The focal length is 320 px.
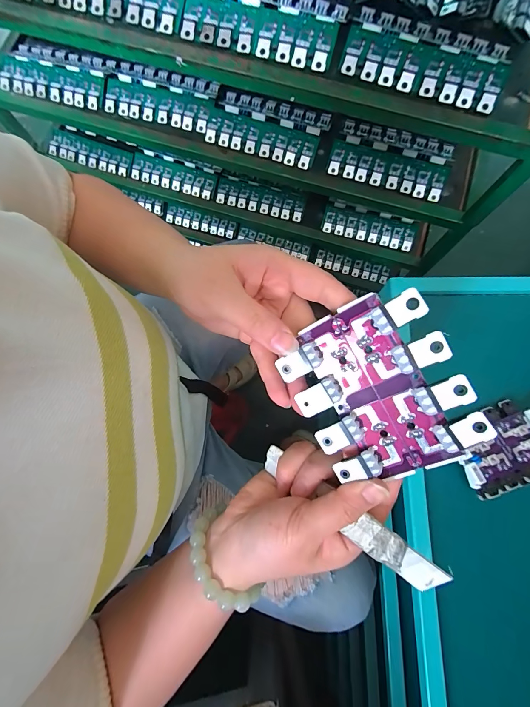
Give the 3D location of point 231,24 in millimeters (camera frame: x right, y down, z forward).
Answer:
(-39, -385, 374)

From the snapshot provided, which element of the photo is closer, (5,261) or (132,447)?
(5,261)

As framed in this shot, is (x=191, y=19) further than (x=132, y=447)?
Yes

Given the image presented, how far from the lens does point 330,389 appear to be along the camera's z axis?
0.194m

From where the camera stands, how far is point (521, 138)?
35.3cm

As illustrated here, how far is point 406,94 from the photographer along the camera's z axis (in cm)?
36.8

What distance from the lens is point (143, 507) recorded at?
0.221 meters

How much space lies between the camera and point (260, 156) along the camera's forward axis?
1.684 ft

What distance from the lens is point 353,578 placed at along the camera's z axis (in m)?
0.418

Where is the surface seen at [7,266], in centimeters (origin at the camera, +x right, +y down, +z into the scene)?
(-14.4, -4.9, 17.9)

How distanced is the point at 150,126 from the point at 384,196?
0.398m

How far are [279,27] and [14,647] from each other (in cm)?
57.8

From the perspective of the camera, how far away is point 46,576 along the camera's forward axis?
0.169 meters

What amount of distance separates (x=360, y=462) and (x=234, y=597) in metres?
0.132

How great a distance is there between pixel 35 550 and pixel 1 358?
0.329 ft

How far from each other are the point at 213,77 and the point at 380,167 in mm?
269

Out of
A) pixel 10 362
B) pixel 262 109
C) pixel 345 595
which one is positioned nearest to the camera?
pixel 10 362

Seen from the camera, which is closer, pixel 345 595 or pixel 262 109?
pixel 345 595

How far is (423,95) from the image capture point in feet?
1.208

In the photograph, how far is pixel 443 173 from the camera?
0.491m

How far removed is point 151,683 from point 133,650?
2.9 centimetres

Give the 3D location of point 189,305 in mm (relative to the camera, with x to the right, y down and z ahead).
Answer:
(-51, -33, 220)

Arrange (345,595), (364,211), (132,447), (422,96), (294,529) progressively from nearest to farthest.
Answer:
1. (294,529)
2. (132,447)
3. (422,96)
4. (345,595)
5. (364,211)
